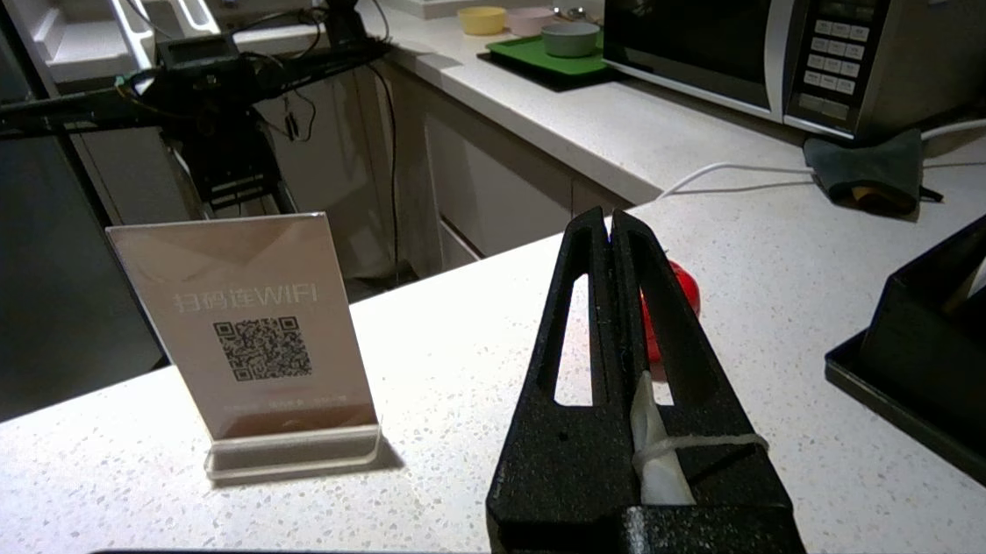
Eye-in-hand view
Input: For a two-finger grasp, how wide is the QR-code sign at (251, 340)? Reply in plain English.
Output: For the QR-code sign at (251, 340), the width is 101mm.
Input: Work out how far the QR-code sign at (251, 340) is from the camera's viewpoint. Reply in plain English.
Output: The estimated depth of the QR-code sign at (251, 340) from the camera is 306mm.
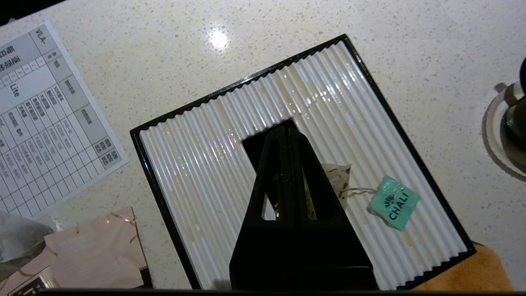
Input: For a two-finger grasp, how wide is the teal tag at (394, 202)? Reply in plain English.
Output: For the teal tag at (394, 202), the width is 20mm.
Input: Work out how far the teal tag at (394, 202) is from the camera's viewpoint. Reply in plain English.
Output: The estimated depth of the teal tag at (394, 202) from the camera is 131mm.
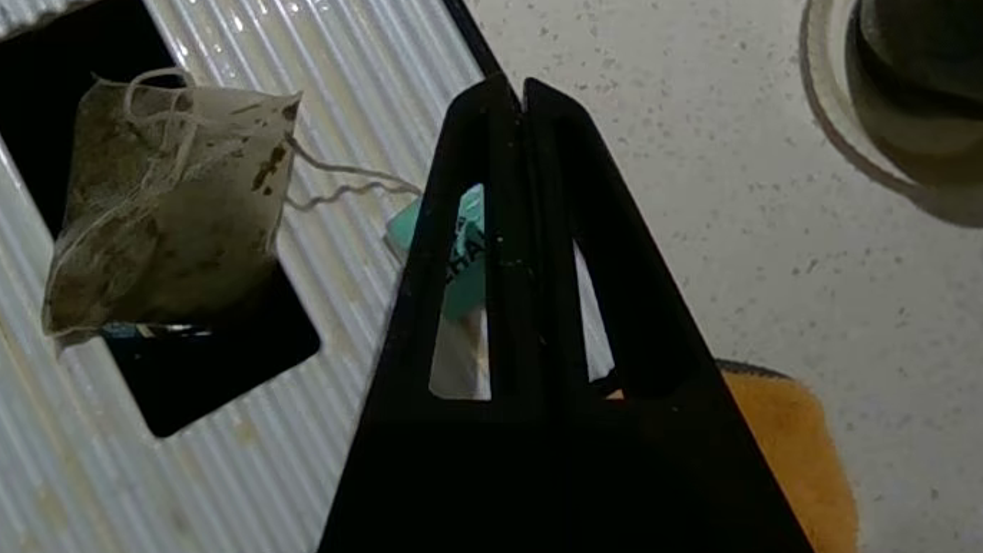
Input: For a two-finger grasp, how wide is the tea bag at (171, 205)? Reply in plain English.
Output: For the tea bag at (171, 205), the width is 34mm.
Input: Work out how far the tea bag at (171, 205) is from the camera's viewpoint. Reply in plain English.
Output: The estimated depth of the tea bag at (171, 205) from the camera is 140mm.
